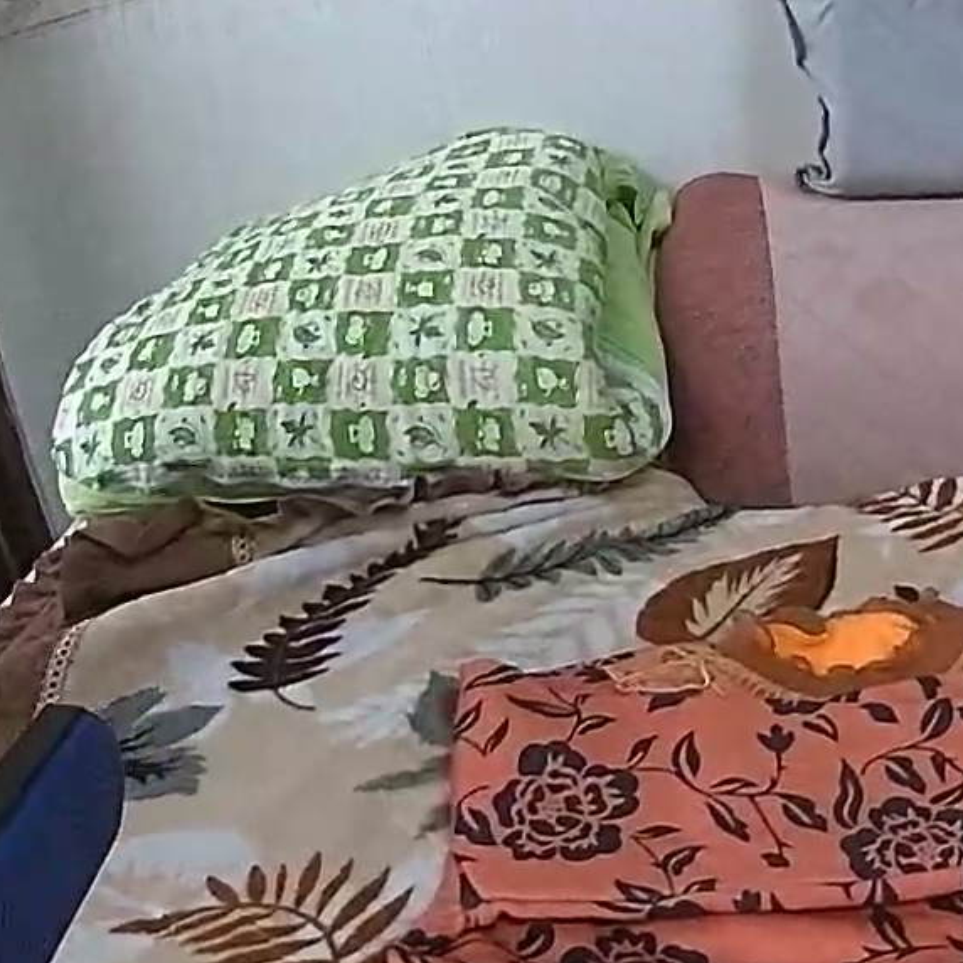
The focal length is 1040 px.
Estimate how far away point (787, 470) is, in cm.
82.1
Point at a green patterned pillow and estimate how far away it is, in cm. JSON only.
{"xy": [457, 310], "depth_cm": 78.1}
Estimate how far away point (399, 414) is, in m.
0.764
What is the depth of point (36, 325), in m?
1.255
